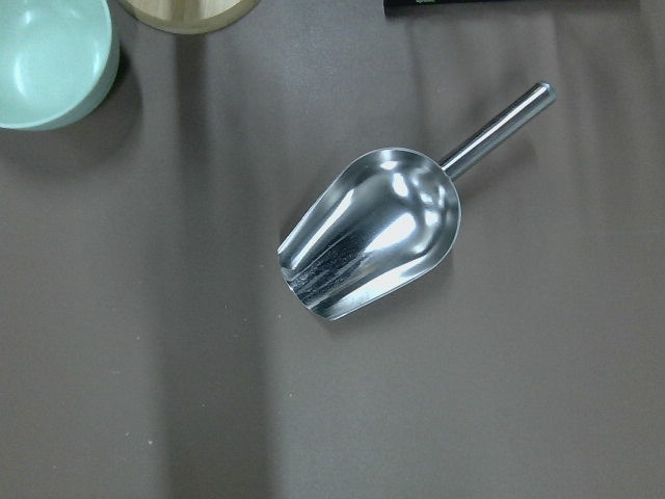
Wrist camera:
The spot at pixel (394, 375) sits 15.1in from the camera.
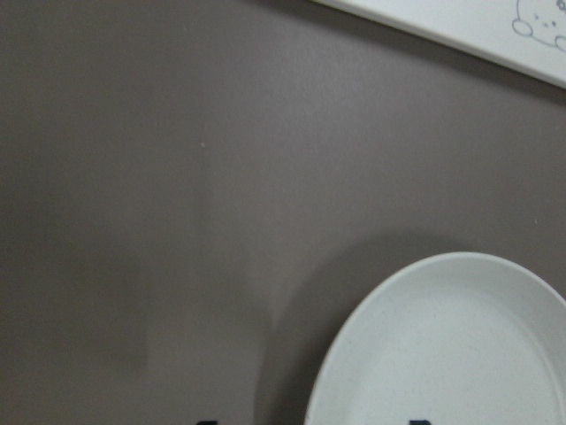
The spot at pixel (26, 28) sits 7.2in from the camera.
